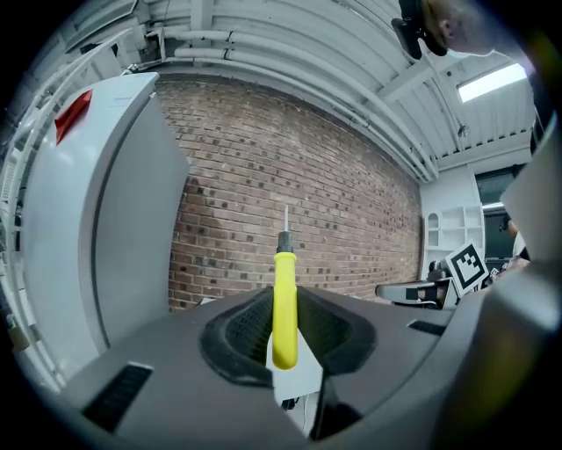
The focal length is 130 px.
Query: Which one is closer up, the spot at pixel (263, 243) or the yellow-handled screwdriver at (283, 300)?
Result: the yellow-handled screwdriver at (283, 300)
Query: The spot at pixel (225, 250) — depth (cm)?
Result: ~72.6 cm
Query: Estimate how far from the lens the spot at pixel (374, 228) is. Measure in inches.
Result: ~45.5 in
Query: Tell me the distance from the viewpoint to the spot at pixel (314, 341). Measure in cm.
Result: ~7.1 cm
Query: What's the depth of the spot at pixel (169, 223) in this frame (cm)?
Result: ~52.9 cm
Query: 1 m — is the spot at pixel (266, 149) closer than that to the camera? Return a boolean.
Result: true
